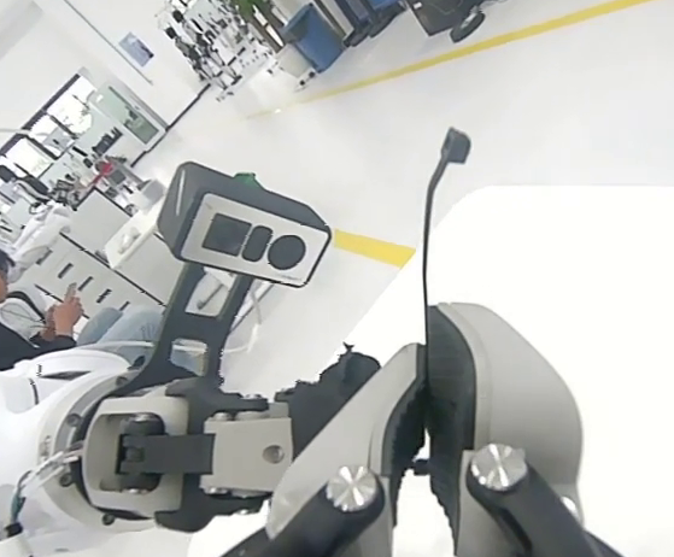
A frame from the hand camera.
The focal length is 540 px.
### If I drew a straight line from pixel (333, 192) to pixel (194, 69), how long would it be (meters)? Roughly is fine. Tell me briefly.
Straight line: 3.4 m.

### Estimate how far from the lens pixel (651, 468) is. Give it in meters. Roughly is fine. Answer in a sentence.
The camera is 0.3 m from pixel (651, 468).

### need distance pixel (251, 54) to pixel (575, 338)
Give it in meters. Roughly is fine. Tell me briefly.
Around 5.9 m, point to point.

